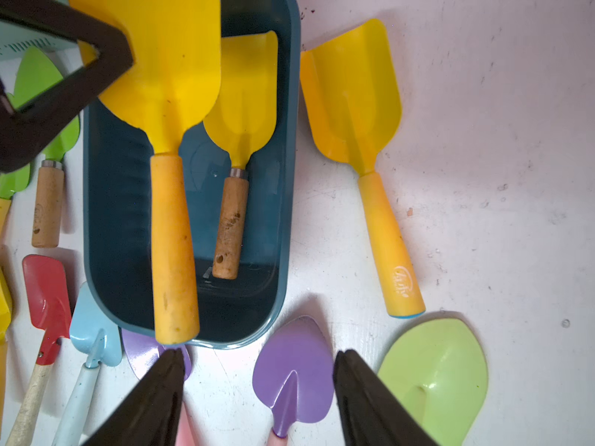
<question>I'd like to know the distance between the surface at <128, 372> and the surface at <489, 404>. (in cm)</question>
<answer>about 33.9 centimetres</answer>
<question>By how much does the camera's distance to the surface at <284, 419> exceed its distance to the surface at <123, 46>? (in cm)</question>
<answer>about 10.8 centimetres</answer>
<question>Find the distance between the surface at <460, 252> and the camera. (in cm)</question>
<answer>about 21.5 centimetres</answer>
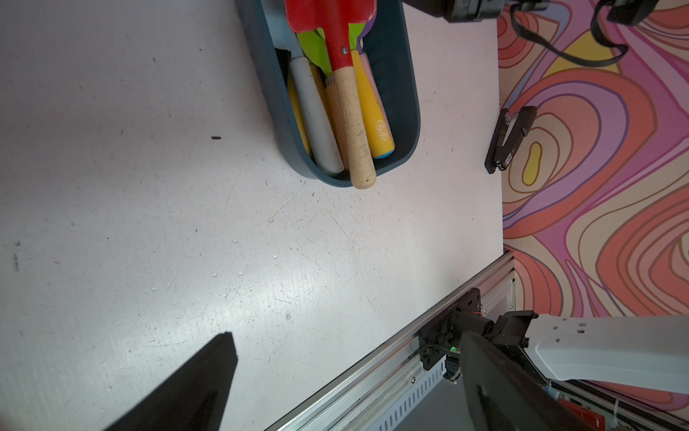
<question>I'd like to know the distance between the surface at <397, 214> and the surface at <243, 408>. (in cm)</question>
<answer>about 28.2 centimetres</answer>
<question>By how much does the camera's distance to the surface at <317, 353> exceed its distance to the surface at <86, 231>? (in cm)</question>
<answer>about 12.1 centimetres</answer>
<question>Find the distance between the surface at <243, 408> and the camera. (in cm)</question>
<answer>about 24.0 centimetres</answer>
